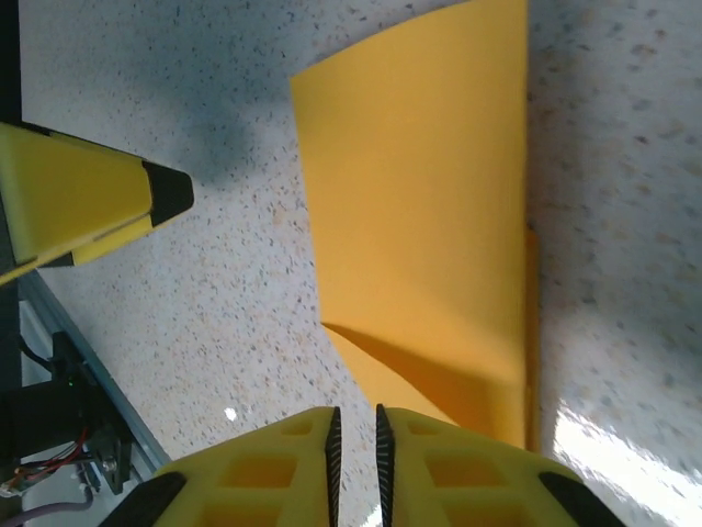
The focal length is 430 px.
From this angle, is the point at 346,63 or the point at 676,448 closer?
the point at 676,448

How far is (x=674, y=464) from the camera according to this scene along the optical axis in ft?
0.350

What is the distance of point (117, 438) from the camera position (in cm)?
36.3

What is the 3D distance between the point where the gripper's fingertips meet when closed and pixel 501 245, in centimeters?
5.7

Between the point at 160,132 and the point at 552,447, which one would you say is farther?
the point at 160,132

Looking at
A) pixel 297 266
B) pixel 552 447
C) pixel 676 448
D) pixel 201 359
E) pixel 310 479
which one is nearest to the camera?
pixel 310 479

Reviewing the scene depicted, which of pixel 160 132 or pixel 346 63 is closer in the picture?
pixel 346 63

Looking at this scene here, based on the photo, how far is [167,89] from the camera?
0.266 meters

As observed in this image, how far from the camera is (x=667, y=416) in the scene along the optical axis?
4.20 inches

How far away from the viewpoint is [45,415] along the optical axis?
384mm

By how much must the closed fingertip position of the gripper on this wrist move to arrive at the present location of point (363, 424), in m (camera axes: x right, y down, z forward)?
(0.003, 0.030, 0.086)

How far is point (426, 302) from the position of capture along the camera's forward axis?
131 millimetres

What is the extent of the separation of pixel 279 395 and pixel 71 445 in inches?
12.13

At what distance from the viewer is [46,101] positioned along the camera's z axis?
44.9 centimetres

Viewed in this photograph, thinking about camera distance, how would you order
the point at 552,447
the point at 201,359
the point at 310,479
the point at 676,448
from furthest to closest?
the point at 201,359, the point at 552,447, the point at 676,448, the point at 310,479

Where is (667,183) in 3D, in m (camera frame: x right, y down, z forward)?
(0.076, -0.020, 0.102)

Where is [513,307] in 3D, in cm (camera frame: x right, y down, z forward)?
(4.2, 1.0, 11.2)

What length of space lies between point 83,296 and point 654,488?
1.528 feet

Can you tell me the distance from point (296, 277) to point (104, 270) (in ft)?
0.852

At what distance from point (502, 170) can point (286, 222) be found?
0.116m

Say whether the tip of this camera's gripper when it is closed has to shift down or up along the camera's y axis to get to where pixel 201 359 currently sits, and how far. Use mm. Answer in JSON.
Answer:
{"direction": "down", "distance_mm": 23}

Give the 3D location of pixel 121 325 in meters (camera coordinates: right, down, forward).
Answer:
(-0.195, 0.048, 0.359)

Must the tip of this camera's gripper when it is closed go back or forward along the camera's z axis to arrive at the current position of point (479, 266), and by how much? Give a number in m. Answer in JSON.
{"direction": "forward", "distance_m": 0.021}

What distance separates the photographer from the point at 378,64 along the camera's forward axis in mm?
126

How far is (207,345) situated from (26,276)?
1.595ft

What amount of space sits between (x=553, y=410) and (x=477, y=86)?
9.3 cm

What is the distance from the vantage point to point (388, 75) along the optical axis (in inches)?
4.87
